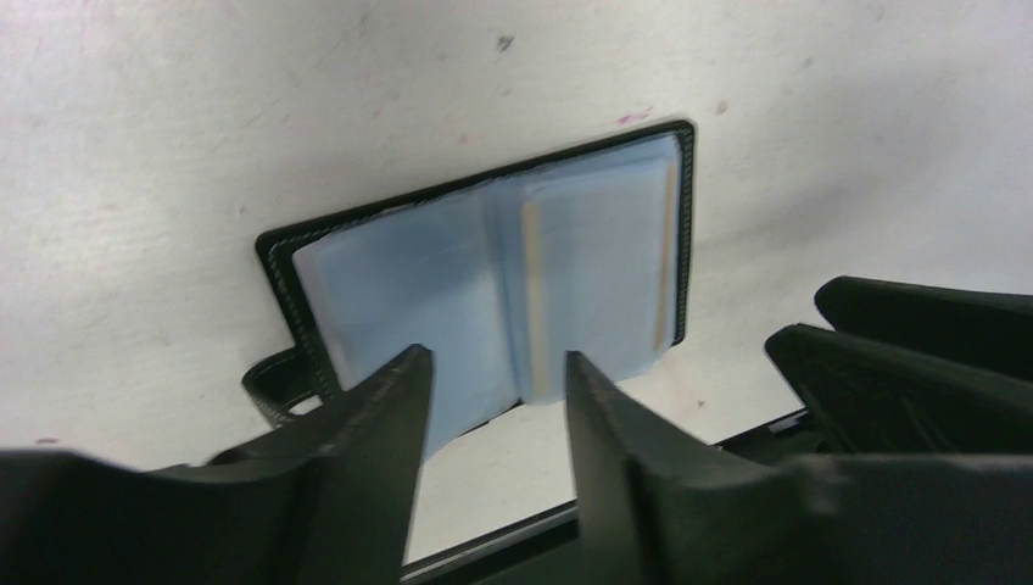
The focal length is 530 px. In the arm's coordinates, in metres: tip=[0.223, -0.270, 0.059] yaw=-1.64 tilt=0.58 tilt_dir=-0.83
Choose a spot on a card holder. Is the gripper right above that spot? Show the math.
Card holder: pixel (487, 280)
Spot straight below the gripper: (448, 294)
Error right in the image ≈ 0.014 m
Error up in the image ≈ 0.003 m
Image right, in the arm's axes = (cos(yaw), sin(yaw)) = (cos(-1.64), sin(-1.64)) = (-0.069, -0.998)
Image up, in the arm's axes = (-sin(yaw), cos(yaw)) = (0.998, -0.069)
Move = error right * image right + error up * image up = 0.014 * (-0.069, -0.998) + 0.003 * (0.998, -0.069) = (0.002, -0.014) m
Goal = tip + move = (0.223, -0.270) + (0.002, -0.014) = (0.225, -0.284) m
Distance to move = sqrt(0.002^2 + (-0.014)^2) = 0.014 m
Lined up (within 0.02 m)? 0.014 < 0.02, so yes
